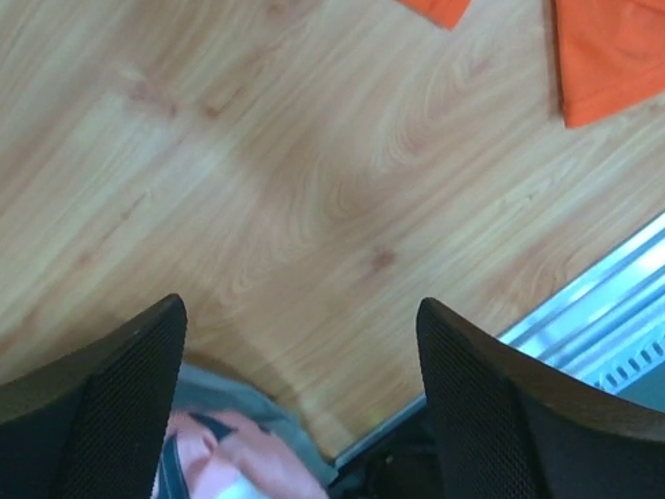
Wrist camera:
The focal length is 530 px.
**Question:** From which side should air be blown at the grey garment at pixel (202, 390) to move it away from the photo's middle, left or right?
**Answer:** right

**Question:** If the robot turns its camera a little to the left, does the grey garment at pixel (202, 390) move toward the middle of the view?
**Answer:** yes

